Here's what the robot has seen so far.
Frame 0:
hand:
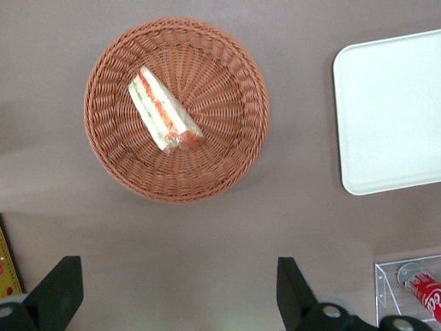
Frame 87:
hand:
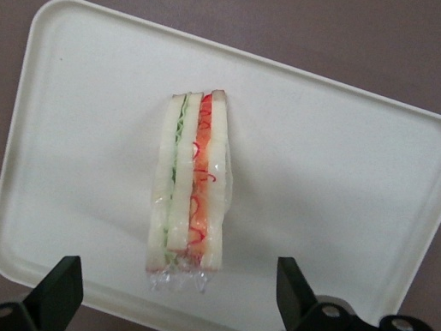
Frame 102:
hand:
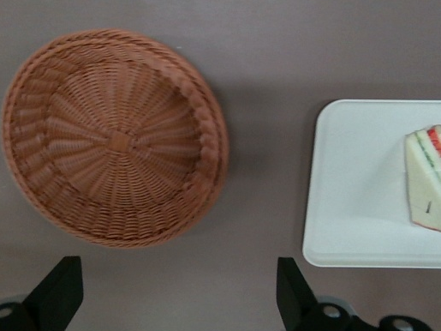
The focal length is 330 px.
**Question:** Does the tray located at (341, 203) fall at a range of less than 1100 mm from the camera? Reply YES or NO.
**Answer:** YES

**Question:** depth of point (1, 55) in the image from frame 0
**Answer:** The range from the camera to point (1, 55) in the image from frame 0 is 532 mm.

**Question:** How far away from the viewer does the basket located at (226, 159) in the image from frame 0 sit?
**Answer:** Looking through the camera, the basket located at (226, 159) in the image from frame 0 is about 576 mm away.

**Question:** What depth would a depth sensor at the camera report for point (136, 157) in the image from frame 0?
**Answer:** From the look of it, point (136, 157) in the image from frame 0 is 578 mm from the camera.

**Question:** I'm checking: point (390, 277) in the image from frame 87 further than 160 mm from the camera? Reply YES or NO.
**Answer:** YES

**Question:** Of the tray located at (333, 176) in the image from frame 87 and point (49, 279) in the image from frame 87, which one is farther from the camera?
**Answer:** Of point (49, 279) in the image from frame 87 and the tray located at (333, 176) in the image from frame 87, the more remote from the camera is the tray located at (333, 176) in the image from frame 87.

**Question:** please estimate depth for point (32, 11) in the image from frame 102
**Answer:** Along the camera's viewing axis, point (32, 11) in the image from frame 102 is 408 mm out.

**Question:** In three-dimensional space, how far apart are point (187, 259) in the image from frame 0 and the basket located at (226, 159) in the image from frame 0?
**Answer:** The segment joining point (187, 259) in the image from frame 0 and the basket located at (226, 159) in the image from frame 0 has a length of 219 mm.

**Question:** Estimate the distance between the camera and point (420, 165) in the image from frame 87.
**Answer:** Looking through the camera, point (420, 165) in the image from frame 87 is about 285 mm away.

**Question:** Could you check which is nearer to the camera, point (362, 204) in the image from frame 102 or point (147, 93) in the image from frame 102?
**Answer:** Between point (362, 204) in the image from frame 102 and point (147, 93) in the image from frame 102, the one more in the foreground is point (147, 93) in the image from frame 102.

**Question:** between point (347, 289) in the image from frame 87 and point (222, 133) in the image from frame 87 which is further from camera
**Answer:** Looking at point (347, 289) in the image from frame 87 and point (222, 133) in the image from frame 87, the one further back is point (347, 289) in the image from frame 87.

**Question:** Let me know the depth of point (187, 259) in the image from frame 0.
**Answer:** From the look of it, point (187, 259) in the image from frame 0 is 649 mm from the camera.

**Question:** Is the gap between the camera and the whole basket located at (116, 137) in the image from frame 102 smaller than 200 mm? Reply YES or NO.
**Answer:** NO

